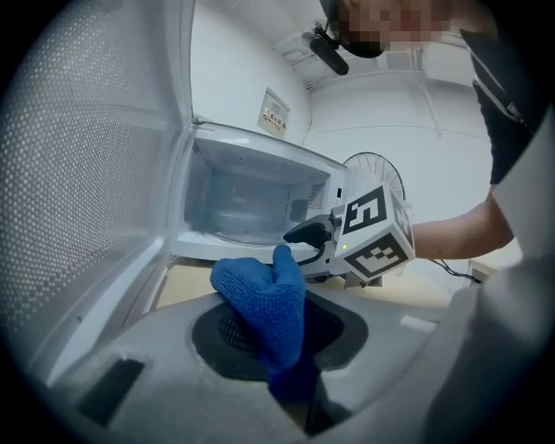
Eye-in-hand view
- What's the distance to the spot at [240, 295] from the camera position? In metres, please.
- About 0.063 m.
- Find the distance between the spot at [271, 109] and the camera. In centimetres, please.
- About 122.9 cm.
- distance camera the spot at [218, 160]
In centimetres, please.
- About 30.6 cm.
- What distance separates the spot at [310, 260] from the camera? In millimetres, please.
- About 192 mm.
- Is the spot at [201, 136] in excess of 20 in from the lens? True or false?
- False.
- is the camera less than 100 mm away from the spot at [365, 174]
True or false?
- False.
